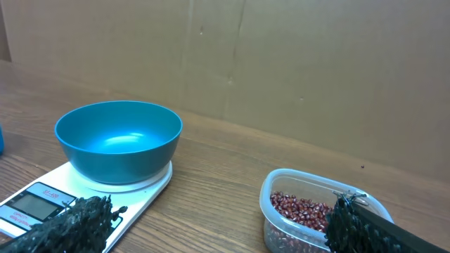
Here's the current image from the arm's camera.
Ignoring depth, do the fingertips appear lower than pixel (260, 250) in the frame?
No.
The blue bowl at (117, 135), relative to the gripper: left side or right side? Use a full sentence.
Aligning the TCP with the blue bowl at (117, 135) requires a shift to the left.
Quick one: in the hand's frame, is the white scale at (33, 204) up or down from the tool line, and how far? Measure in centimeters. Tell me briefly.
Shift 13.3 centimeters down.
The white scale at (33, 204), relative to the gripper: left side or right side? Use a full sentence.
Aligning the TCP with the white scale requires a shift to the left.
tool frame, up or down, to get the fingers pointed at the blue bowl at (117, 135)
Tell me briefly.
Move the gripper down.
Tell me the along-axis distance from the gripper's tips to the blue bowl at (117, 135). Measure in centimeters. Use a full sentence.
Ignoring sideways offset, the blue bowl at (117, 135) is ahead of the fingertips along the gripper's axis by 27.9 centimeters.
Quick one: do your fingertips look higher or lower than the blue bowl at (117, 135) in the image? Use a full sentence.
In the image, the fingertips appear lower than the blue bowl at (117, 135).
